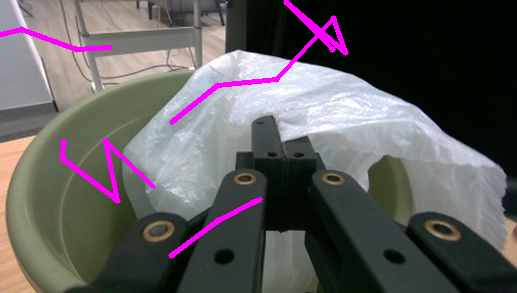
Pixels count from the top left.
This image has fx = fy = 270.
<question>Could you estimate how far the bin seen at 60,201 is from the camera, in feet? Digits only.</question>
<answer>0.5</answer>
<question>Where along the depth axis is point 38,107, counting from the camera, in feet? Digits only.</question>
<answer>4.9</answer>
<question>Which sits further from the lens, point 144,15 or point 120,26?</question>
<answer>point 144,15</answer>
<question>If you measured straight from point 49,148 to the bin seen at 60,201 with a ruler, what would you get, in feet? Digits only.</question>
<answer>0.1</answer>
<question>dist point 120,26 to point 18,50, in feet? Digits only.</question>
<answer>6.4</answer>
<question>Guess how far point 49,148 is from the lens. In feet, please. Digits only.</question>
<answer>0.5</answer>
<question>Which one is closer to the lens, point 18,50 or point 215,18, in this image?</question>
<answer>point 18,50</answer>
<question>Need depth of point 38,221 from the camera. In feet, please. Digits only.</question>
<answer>0.4</answer>
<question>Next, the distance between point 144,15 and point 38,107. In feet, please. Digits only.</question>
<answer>8.4</answer>
